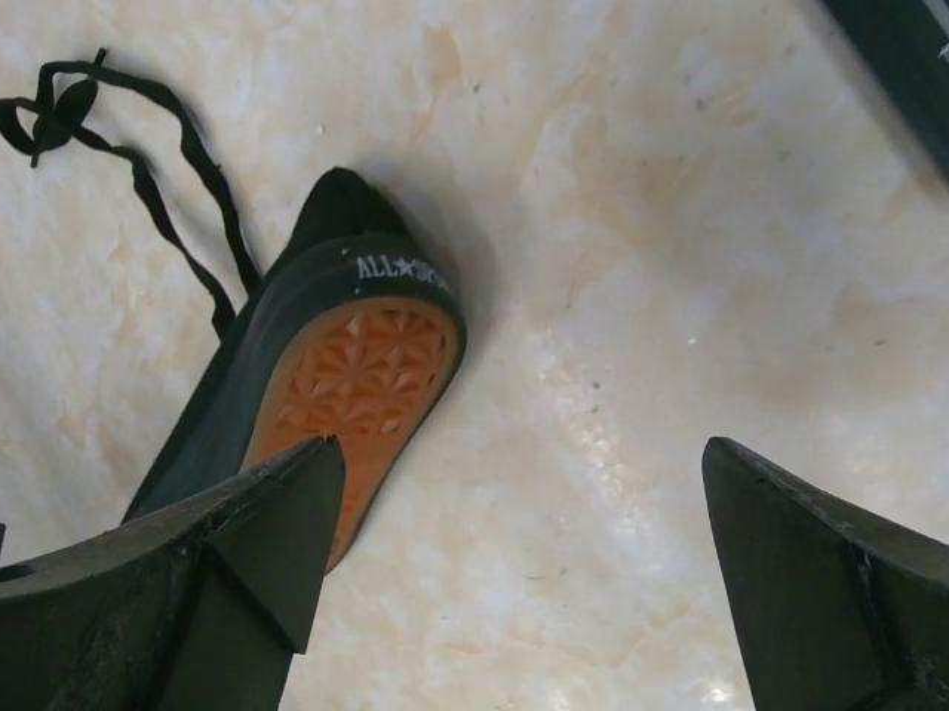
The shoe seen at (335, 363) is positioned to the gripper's left.
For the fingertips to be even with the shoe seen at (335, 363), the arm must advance 0.047m.
